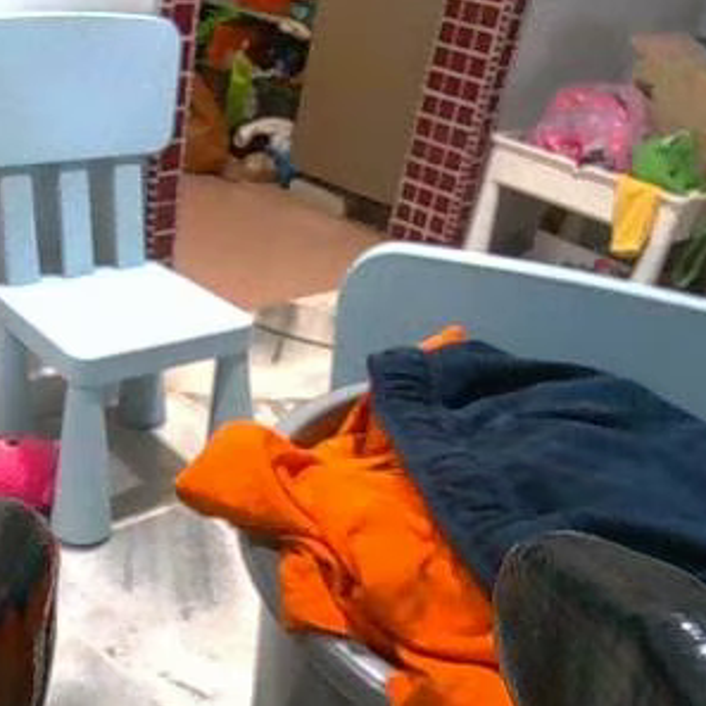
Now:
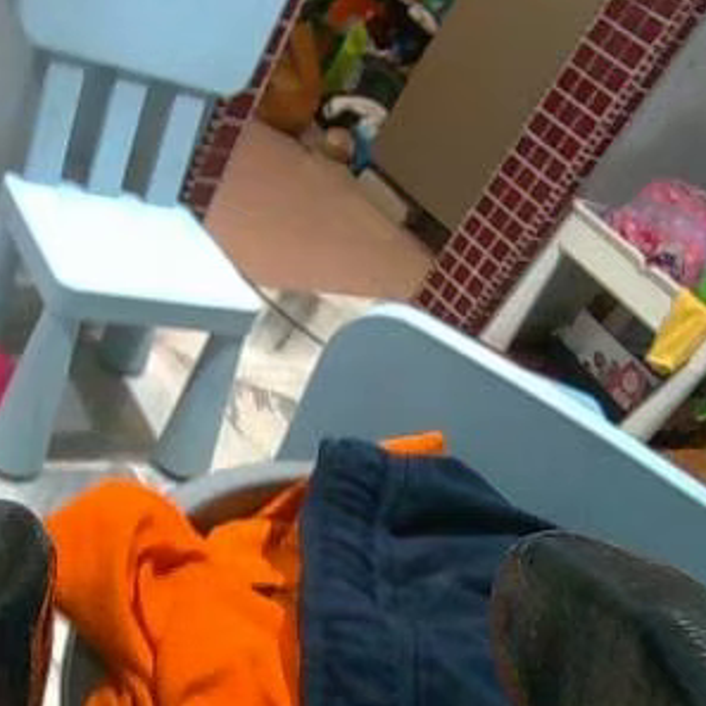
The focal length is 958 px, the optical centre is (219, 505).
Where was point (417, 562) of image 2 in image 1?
[477, 417]
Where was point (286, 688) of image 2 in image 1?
[417, 517]
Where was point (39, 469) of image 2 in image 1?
[109, 531]
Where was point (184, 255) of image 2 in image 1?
[169, 299]
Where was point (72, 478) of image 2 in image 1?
[140, 529]
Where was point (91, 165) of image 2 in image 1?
[62, 253]
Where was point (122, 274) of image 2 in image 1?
[125, 333]
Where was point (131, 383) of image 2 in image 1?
[159, 433]
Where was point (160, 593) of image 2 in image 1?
[299, 485]
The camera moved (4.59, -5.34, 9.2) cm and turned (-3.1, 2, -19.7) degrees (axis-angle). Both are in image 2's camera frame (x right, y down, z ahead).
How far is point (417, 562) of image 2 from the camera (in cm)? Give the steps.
Same point in image 1: (477, 417)
Lens distortion: small
Corrected for the turn = (477, 417) rotated by (3.1, -2, 19.7) degrees = (466, 453)
Disparity in y = 453 − 562 = -109 px
Pixels from centre = 453 − 505 = -52 px
Depth = (focal length × move down − pixels from centre × move ahead) ÷ disparity = (958 × (-5.34) − (-52) × 9.2) ÷ (-109) = (-5115.72 − (-478.4)) ÷ (-109) = -4637.32 ÷ (-109) = 42.5 cm
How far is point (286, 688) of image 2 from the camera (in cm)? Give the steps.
Same point in image 1: (417, 517)
Lens distortion: small
Corrected for the turn = (417, 517) rotated by (3.1, -2, 19.7) degrees = (376, 526)
Disparity in y = 526 − 688 = -162 px
Pixels from centre = 526 − 505 = 21 px
Depth = (focal length × move down − pixels from centre × move ahead) ÷ disparity = (958 × (-5.34) − 21 × 9.2) ÷ (-162) = (-5115.72 − 193.2) ÷ (-162) = -5308.92 ÷ (-162) = 32.8 cm
